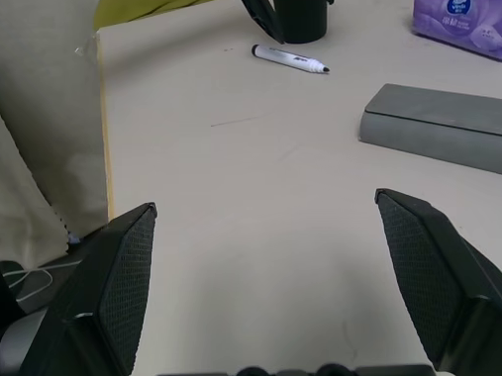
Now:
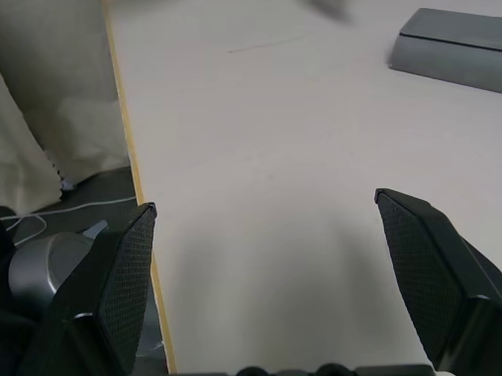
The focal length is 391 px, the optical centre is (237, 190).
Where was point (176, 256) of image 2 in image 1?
[144, 342]
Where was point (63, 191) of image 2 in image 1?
[70, 244]
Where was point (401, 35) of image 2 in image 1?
[366, 111]
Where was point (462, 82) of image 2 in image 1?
[428, 155]
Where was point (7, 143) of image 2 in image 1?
[16, 200]
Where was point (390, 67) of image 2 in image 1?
[360, 140]
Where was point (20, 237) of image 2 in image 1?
[26, 292]
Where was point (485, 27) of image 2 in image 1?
[444, 103]
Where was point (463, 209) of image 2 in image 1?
hidden
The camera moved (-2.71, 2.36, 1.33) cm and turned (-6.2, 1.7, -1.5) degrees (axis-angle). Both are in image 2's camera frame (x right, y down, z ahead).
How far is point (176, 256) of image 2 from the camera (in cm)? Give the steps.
Same point in image 1: (144, 342)
Lens distortion: small
Corrected for the turn = (144, 342) rotated by (6.2, -1.7, 1.5) degrees = (132, 293)
Shift in x = 132 - 176 = -44 px
Pixels from centre = 132 - 237 = -105 px
Depth = (focal length × move right - pixels from centre × move ahead) / shift = (391 × (-2.71) - (-105) × 1.33) / (-44) = (-1059.61 - (-139.65)) / (-44) = -919.96 / (-44) = 20.9 cm
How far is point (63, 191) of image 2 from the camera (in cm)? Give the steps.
Same point in image 1: (70, 244)
Lens distortion: small
Corrected for the turn = (70, 244) rotated by (6.2, -1.7, 1.5) degrees = (57, 197)
Shift in x = 57 - 63 = -6 px, too small to triangulate
Depth ≈ 131.8 cm
